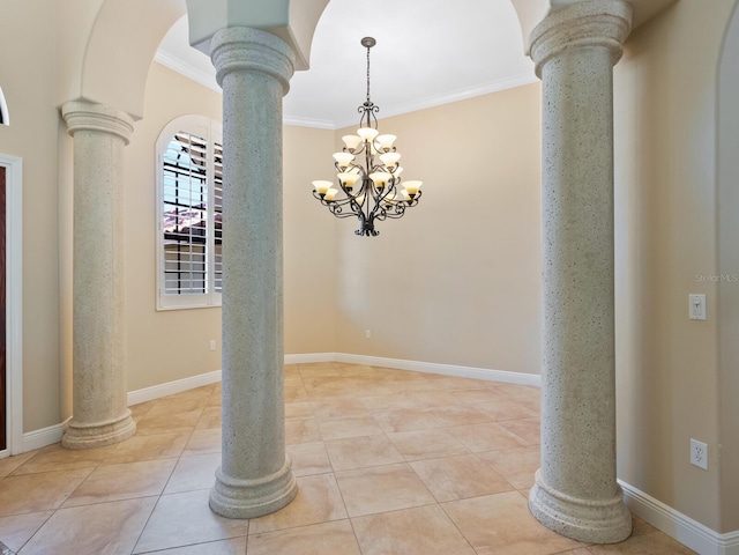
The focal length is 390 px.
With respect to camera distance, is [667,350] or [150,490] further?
[150,490]

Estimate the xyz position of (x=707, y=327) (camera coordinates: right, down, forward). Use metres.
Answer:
(1.54, 0.23, 1.76)

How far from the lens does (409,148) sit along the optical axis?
5.28 metres

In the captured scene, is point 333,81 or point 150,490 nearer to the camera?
point 150,490

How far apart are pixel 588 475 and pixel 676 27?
2.24m

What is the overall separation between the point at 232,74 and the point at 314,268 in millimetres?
3744

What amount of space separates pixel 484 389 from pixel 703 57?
138 inches

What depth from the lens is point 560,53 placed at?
1949mm

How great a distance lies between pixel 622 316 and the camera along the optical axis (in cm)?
215

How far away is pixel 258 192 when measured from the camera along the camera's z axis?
206 cm

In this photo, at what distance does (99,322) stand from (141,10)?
239 cm

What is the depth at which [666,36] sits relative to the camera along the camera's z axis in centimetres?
193

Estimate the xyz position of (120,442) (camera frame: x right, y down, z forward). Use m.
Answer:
(-1.96, 1.29, 3.03)

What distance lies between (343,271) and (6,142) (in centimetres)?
380

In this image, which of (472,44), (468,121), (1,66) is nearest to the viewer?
(1,66)

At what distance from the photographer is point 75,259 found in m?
2.97

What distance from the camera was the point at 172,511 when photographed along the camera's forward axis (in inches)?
83.5

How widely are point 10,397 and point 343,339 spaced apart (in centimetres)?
369

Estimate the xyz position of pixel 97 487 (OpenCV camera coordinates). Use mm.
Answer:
(-1672, 1289, 2369)

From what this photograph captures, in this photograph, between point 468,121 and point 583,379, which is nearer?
point 583,379

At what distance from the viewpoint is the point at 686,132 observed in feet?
6.02

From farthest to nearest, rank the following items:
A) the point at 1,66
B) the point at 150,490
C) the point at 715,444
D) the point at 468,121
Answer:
the point at 468,121 > the point at 1,66 > the point at 150,490 > the point at 715,444

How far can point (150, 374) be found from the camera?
407cm
